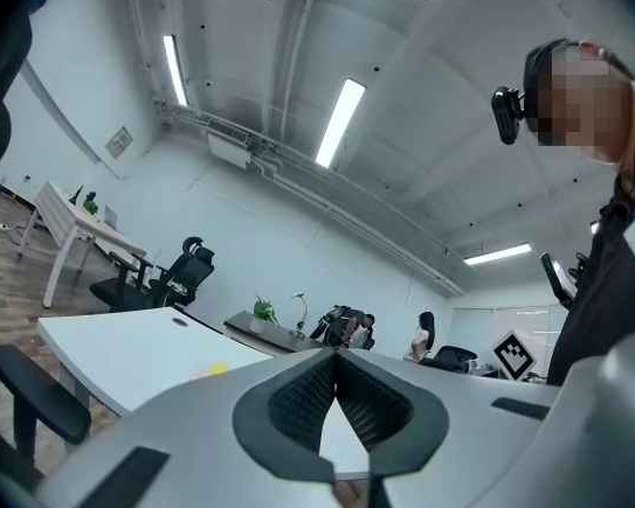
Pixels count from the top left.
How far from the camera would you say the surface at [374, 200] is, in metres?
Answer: 3.313
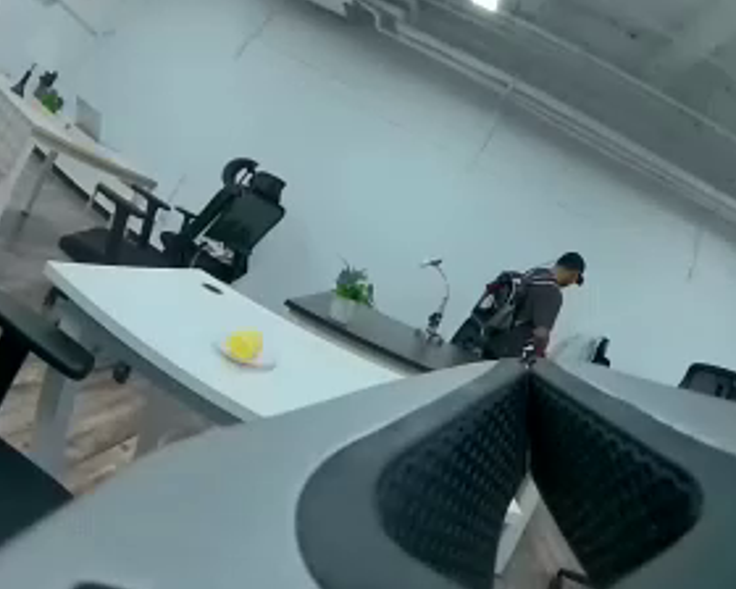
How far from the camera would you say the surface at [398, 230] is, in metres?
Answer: 3.508
